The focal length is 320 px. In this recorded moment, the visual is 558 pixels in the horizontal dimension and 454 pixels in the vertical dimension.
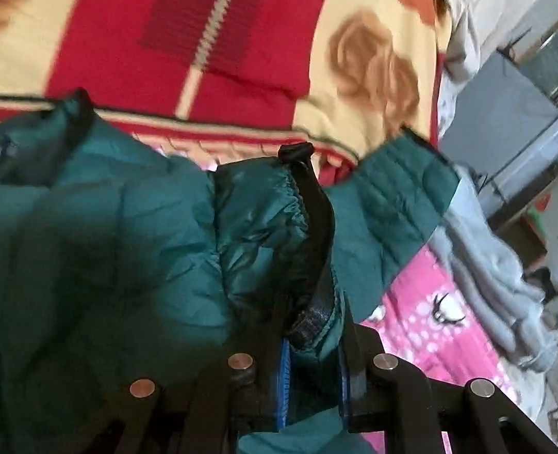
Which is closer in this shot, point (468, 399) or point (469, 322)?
point (468, 399)

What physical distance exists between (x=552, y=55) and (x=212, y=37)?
215.4cm

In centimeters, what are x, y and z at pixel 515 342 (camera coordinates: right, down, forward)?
(34.3, 17.2, 34.8)

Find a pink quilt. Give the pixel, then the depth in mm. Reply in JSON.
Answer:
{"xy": [422, 317], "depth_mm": 365}

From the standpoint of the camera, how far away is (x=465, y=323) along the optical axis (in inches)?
13.79

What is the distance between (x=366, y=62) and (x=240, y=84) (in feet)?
0.652

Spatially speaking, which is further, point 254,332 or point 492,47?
point 492,47

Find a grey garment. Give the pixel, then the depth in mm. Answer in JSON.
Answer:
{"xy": [494, 271], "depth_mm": 404}

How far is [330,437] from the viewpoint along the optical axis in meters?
0.183

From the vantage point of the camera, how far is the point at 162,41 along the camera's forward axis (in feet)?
0.818

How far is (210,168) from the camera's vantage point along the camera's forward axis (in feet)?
1.098

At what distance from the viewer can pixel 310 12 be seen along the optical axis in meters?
0.323

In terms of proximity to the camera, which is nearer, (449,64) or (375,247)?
(375,247)

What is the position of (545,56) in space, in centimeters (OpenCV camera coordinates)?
(158.2, -105.5, 119.7)

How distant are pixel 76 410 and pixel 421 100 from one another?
0.558m

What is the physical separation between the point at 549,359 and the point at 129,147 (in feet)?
2.052

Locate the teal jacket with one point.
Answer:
[56, 250]

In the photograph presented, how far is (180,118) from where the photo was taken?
29.6 centimetres

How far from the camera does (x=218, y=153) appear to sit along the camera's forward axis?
336 millimetres

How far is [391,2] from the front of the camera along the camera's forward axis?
375mm
